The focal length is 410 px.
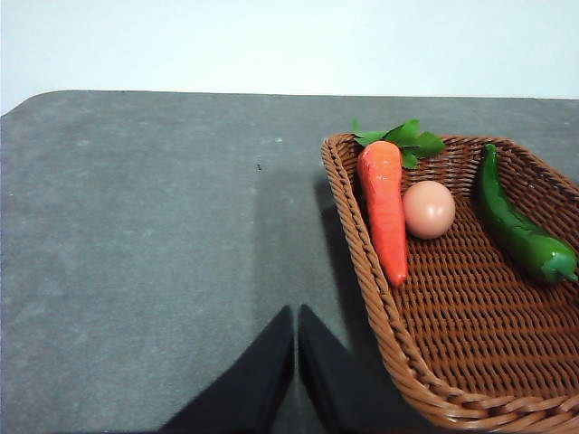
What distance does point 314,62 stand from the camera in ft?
2.264

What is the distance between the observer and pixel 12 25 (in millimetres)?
614

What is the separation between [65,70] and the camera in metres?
0.659

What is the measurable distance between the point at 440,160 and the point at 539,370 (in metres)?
0.221

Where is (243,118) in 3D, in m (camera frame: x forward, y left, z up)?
(0.604, 0.077, 0.145)

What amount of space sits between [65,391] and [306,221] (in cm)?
22.6

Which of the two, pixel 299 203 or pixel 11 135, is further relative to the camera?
pixel 11 135

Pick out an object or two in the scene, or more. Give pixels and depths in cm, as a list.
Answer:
- basket (380, 308): 20.4 cm

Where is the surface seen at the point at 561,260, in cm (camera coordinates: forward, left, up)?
(27.7, -17.7, -2.9)

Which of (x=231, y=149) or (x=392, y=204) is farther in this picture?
(x=231, y=149)

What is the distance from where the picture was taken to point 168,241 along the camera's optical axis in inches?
13.64

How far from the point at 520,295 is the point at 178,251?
261mm

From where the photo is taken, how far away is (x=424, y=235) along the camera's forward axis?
331 mm

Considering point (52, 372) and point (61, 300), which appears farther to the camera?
point (61, 300)

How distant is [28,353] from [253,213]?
0.672ft

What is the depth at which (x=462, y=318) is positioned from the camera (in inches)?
10.76

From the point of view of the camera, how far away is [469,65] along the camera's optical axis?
2.357 ft

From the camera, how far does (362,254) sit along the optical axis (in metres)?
0.239
